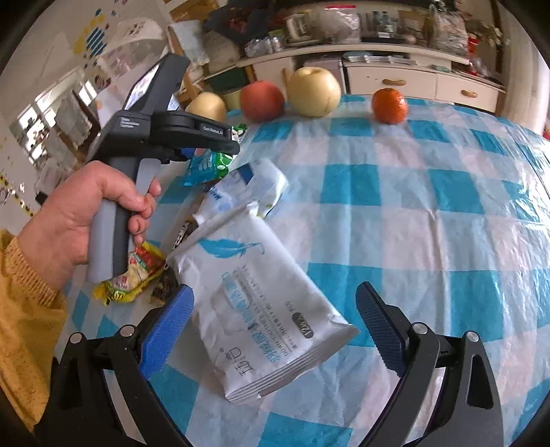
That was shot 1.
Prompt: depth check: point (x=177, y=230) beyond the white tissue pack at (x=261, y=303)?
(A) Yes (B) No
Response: A

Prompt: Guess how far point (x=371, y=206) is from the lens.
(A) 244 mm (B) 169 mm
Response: B

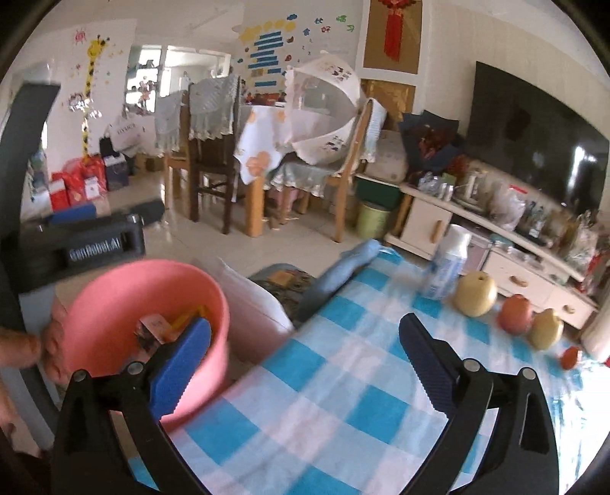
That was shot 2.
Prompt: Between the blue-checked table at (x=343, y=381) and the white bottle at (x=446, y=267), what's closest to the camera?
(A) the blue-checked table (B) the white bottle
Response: A

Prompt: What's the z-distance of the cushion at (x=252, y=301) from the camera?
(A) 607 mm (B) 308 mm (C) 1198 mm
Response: B

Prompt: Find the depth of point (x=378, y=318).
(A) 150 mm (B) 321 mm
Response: B

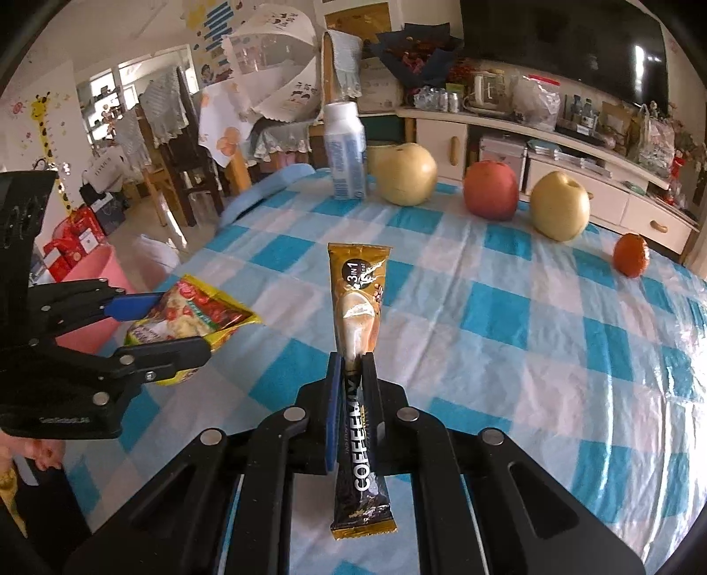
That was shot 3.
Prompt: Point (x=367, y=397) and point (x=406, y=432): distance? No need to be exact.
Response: 21 mm.

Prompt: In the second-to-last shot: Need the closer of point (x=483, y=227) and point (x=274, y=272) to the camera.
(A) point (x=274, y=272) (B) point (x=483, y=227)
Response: A

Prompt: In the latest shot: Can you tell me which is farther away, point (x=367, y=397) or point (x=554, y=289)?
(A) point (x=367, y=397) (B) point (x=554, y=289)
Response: B

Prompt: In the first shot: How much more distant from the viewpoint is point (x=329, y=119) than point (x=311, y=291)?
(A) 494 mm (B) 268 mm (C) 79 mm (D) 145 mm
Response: D

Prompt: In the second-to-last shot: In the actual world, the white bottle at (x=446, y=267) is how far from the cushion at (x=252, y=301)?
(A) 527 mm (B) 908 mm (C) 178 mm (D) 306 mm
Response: D

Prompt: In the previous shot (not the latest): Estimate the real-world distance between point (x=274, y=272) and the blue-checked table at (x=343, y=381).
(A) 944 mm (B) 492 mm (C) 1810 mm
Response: B

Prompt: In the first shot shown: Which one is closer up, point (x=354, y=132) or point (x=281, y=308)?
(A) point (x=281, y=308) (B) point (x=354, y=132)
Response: A

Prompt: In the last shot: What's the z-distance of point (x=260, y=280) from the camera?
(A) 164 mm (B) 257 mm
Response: B

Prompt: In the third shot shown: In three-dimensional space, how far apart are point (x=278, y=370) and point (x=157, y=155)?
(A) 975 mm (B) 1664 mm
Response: B

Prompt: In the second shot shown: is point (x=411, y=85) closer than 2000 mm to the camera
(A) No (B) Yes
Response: B

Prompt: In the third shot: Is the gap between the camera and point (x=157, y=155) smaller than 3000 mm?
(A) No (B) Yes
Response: B

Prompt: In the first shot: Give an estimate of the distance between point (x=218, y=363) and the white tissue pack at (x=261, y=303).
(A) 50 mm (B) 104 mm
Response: A

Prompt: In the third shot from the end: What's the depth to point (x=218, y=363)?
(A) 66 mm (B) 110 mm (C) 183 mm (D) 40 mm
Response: B

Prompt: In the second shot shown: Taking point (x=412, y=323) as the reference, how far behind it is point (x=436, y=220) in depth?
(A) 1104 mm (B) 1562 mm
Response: A

